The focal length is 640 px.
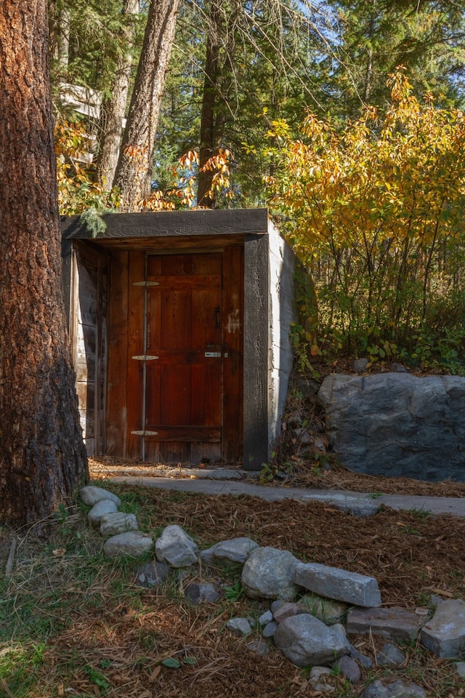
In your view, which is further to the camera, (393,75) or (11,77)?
(393,75)

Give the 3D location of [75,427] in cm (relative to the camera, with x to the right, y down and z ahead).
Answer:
(-94, 47, 379)

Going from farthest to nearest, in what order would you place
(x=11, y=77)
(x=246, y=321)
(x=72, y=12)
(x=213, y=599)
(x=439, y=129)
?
(x=72, y=12)
(x=439, y=129)
(x=246, y=321)
(x=11, y=77)
(x=213, y=599)

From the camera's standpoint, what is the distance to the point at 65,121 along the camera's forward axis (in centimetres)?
872

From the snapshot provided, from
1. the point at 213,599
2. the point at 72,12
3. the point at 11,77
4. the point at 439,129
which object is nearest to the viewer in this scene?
the point at 213,599

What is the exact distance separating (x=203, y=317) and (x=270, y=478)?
1.76 metres

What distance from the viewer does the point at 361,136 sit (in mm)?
7078

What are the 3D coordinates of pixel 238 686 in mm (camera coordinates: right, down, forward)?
(25, 1341, 2527)

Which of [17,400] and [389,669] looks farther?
[17,400]

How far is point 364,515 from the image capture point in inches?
154

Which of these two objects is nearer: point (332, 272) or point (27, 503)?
point (27, 503)

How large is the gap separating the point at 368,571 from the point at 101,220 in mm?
3675

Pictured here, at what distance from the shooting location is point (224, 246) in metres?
6.02

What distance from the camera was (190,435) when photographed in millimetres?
6078

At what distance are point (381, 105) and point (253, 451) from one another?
794 centimetres

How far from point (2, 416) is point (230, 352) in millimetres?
2771

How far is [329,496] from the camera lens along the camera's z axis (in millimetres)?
4379

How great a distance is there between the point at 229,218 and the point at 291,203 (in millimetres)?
1361

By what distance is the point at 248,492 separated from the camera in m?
4.61

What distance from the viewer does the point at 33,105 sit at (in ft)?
12.6

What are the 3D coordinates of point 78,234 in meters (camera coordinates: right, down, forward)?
(-1.37, -1.02, 5.66)

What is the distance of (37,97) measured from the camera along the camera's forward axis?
3.85m

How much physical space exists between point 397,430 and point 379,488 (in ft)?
2.83
